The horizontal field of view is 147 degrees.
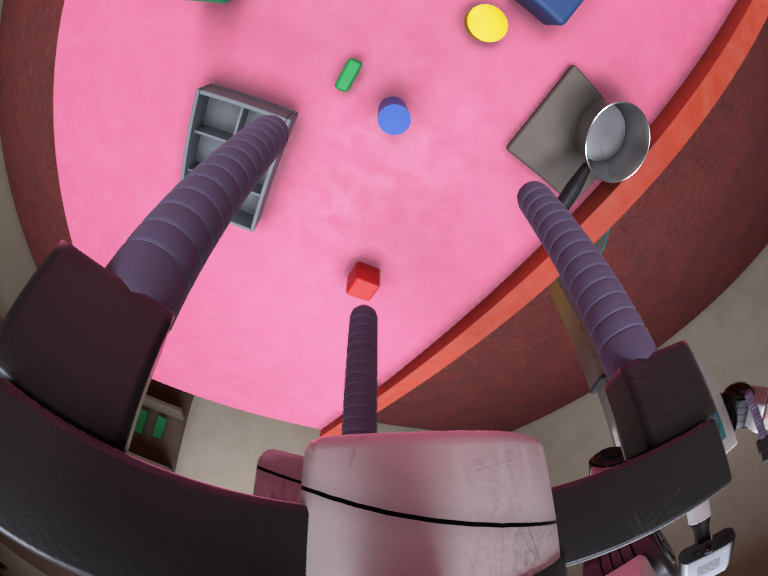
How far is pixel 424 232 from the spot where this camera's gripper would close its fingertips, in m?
0.333

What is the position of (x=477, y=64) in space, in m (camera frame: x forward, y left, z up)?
(0.274, -0.111, 0.265)

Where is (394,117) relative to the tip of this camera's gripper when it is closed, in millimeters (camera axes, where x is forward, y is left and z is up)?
(147, -8, 150)

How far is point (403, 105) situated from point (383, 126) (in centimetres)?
3.3

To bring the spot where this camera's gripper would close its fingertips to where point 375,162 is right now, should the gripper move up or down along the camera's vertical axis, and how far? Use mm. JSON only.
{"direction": "up", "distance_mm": 135}

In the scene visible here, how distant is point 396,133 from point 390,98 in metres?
0.051

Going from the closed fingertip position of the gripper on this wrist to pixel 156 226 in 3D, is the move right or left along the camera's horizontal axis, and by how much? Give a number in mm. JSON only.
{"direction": "left", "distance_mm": 44}

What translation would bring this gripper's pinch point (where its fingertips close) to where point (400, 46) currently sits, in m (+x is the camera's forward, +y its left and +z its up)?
(0.125, -0.015, 0.242)

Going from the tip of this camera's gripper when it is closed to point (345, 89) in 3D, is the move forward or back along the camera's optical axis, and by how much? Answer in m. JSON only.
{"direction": "forward", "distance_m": 0.150}

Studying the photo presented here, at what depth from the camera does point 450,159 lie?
1.215 feet

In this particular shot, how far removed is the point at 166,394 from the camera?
2086 millimetres

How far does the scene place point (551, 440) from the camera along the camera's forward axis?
3401 mm

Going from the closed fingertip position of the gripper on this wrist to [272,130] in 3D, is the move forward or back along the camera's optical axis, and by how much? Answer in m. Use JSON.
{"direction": "back", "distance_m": 0.051}

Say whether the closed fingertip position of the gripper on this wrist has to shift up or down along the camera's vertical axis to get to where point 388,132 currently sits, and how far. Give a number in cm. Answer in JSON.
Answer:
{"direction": "up", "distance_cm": 13.7}

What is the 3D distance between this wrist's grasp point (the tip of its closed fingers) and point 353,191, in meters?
0.292

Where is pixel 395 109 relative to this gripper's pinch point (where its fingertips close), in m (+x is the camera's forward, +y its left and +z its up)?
(0.140, -0.009, 0.156)

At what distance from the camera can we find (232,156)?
66mm

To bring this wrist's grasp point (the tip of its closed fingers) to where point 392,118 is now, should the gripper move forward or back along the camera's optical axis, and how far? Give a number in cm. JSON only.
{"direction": "forward", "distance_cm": 14.8}

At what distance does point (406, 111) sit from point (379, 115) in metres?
0.029

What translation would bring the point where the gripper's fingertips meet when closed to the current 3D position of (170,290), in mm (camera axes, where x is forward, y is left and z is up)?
(-96, 39, -33)
